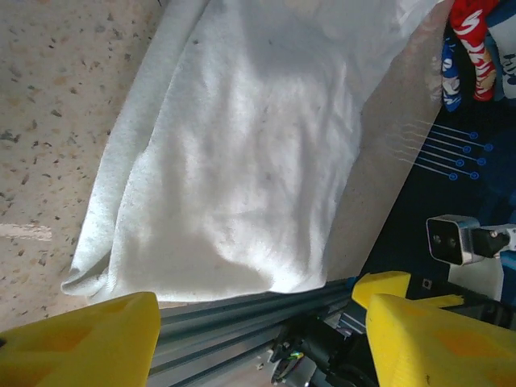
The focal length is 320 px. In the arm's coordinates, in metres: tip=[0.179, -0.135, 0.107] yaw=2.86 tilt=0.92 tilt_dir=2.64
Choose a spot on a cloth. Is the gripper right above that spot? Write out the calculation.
Cloth: pixel (243, 223)
Going straight down, the gripper lands at: (97, 190)
Gap right in the image ≈ 0.070 m
Gap up in the image ≈ -0.057 m
Image right, in the arm's axes = (cos(yaw), sin(yaw)) = (cos(2.86), sin(2.86)) = (-0.961, 0.278)
Image up, in the arm's axes = (-sin(yaw), cos(yaw)) = (-0.278, -0.961)
Move = gap right × image right + gap up × image up = 0.070 × (-0.961, 0.278) + (-0.057) × (-0.278, -0.961) = (-0.051, 0.074) m
Target = tip + move = (0.179, -0.135) + (-0.051, 0.074) = (0.128, -0.061) m
Length of the move = √((-0.051)² + 0.074²) = 0.090 m
Lined up (within 0.02 m)? 0.090 ≥ 0.02, so no
